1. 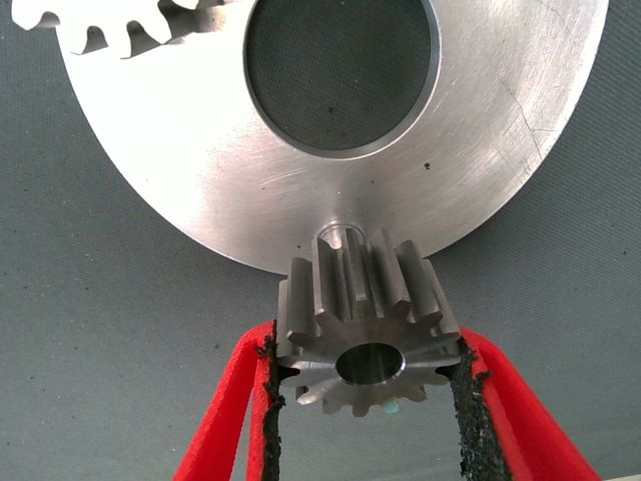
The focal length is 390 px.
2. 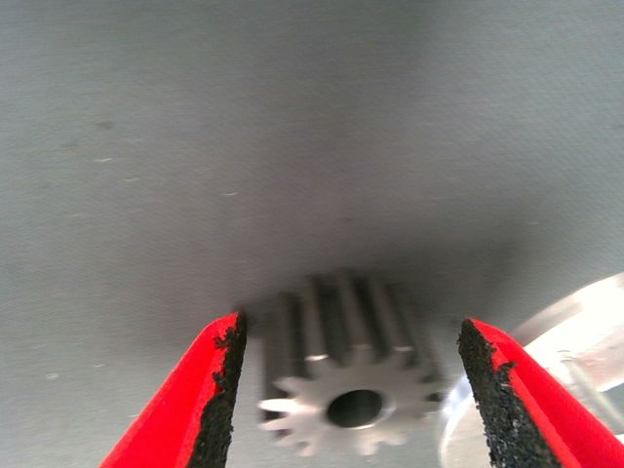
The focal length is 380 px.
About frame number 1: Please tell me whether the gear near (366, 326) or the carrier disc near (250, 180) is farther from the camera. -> carrier disc
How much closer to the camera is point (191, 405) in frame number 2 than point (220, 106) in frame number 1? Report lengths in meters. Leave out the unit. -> 0.037
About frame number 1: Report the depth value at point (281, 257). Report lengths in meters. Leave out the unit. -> 0.131
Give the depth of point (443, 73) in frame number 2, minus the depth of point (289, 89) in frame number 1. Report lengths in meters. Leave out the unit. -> -0.037
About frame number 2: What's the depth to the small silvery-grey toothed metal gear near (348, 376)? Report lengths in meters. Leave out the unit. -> 0.078
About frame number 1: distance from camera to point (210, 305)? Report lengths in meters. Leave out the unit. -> 0.146
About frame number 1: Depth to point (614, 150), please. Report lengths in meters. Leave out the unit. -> 0.128
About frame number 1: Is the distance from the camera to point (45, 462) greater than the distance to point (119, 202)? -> yes
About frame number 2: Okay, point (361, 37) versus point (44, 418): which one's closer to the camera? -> point (361, 37)
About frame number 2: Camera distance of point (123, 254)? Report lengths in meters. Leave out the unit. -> 0.083
